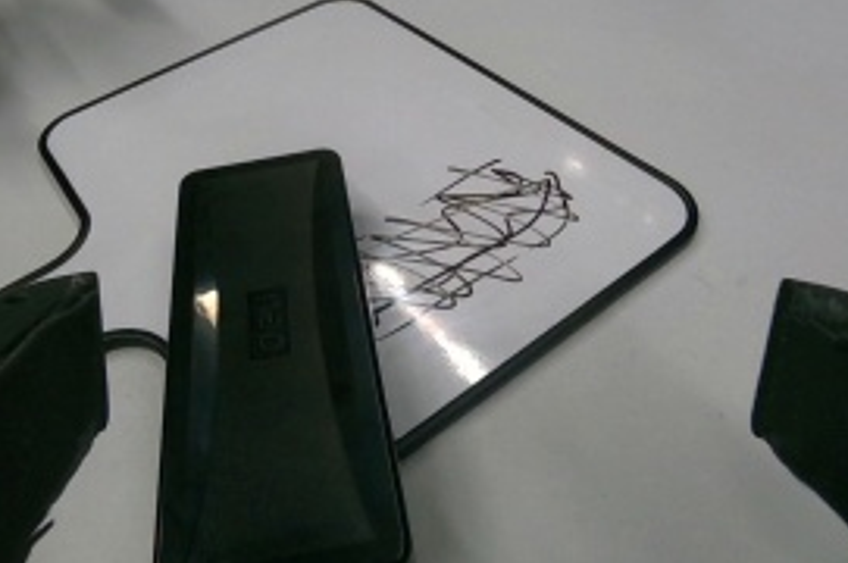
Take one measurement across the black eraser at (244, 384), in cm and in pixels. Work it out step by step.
Physical size: about 4.9 cm
Edge pixels: (167, 384), (380, 384)
Size in pixels = 380 - 167 = 213 px
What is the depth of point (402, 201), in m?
0.230
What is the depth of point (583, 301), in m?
0.194
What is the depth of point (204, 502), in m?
0.135
